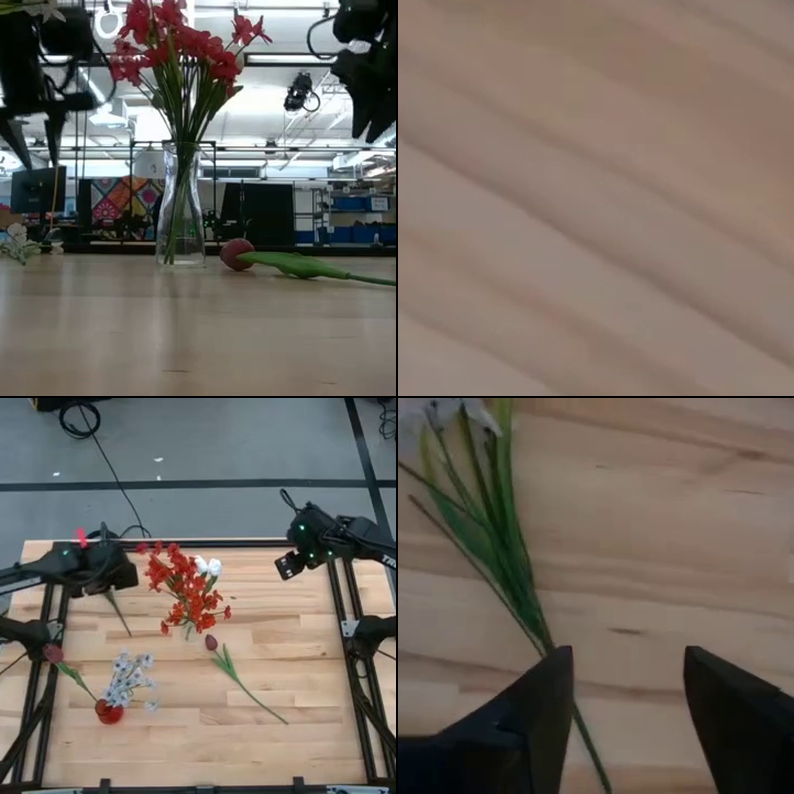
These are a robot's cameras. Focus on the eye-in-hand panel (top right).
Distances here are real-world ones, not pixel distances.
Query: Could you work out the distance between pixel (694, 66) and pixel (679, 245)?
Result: About 6.7 centimetres.
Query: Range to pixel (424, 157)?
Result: About 31.1 centimetres.
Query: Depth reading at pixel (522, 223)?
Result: About 30.5 centimetres.
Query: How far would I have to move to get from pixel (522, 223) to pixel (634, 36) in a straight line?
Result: About 8.1 centimetres.
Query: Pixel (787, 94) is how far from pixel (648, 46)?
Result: About 5.4 centimetres.
